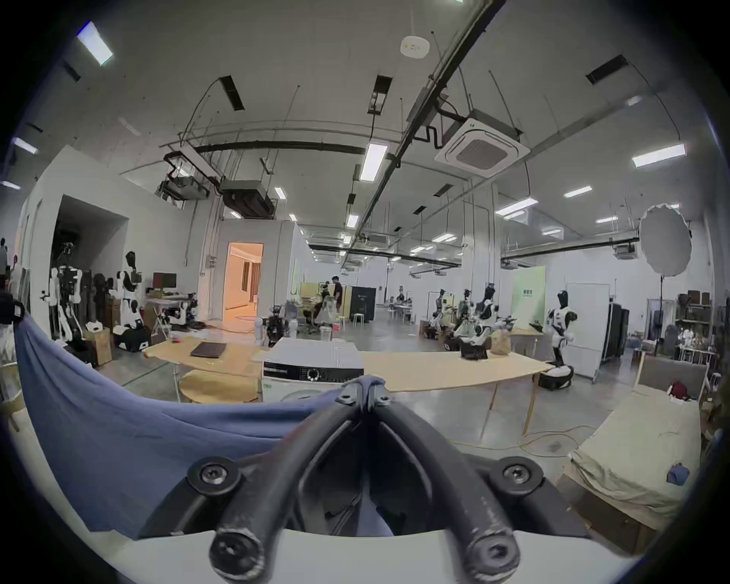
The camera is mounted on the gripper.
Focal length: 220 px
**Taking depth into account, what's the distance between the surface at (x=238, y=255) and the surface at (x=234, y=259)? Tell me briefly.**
Roughly 0.6 ft.

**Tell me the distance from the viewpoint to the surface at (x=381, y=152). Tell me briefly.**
About 9.5 ft.

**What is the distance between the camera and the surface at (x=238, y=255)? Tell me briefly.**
18.9 ft from the camera.

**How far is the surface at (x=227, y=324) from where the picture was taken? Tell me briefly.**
Looks like 15.6 ft.

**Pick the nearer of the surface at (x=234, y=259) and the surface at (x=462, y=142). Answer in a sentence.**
It's the surface at (x=462, y=142).

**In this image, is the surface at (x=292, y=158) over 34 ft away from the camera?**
Nope.

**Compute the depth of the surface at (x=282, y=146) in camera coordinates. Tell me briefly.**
Roughly 9.9 ft.

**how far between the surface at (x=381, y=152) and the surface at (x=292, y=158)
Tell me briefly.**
approx 13.6 ft

